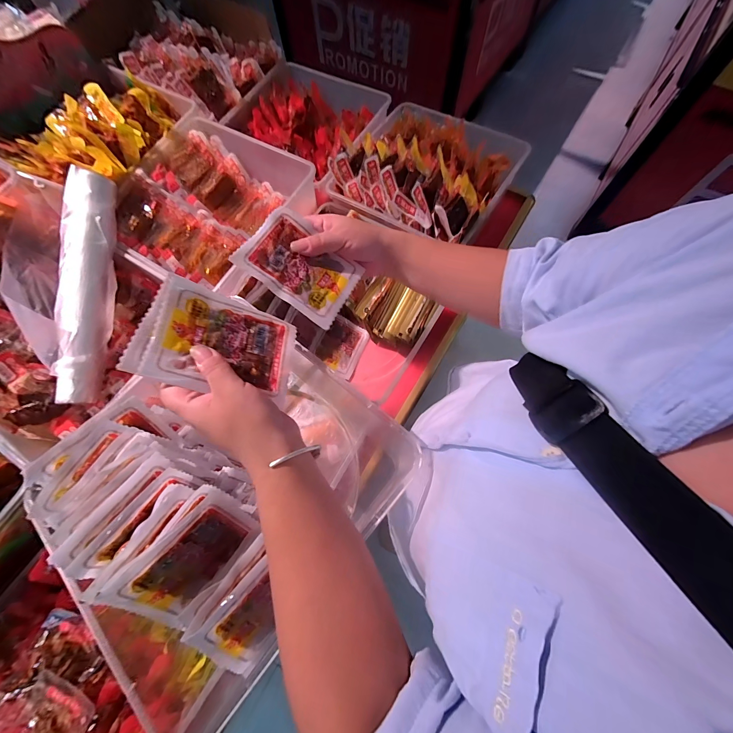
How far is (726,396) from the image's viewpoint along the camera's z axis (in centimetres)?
12.7

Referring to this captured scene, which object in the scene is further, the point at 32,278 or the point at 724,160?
the point at 724,160

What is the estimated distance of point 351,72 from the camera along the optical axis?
5.337 ft

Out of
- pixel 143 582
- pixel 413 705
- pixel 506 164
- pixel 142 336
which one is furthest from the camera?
pixel 506 164

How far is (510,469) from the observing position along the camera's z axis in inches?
7.91

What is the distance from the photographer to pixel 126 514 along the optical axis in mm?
286

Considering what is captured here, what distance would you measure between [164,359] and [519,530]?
268mm

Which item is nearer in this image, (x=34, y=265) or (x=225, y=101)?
(x=34, y=265)

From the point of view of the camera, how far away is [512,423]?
0.710 feet

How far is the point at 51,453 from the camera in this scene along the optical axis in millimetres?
310

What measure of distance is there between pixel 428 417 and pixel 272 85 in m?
0.836

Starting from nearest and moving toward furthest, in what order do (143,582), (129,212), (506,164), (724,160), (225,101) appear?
(143,582), (129,212), (506,164), (225,101), (724,160)

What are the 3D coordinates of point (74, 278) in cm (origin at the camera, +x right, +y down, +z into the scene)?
(-42.3, -12.8, 45.1)

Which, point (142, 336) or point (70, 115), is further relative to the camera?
point (70, 115)

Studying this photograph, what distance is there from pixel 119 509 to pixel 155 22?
1.059 meters

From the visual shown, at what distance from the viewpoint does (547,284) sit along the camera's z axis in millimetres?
286

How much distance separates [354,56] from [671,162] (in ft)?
4.864

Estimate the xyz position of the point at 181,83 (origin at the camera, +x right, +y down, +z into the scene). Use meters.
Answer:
(-0.369, -0.563, 0.619)

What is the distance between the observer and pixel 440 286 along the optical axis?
1.180ft

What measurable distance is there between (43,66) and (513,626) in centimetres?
106.6

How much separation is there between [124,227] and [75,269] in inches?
5.90

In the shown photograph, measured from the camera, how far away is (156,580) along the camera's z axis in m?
0.281

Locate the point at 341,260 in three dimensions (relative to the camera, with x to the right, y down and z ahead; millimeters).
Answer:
(-27, -116, 342)
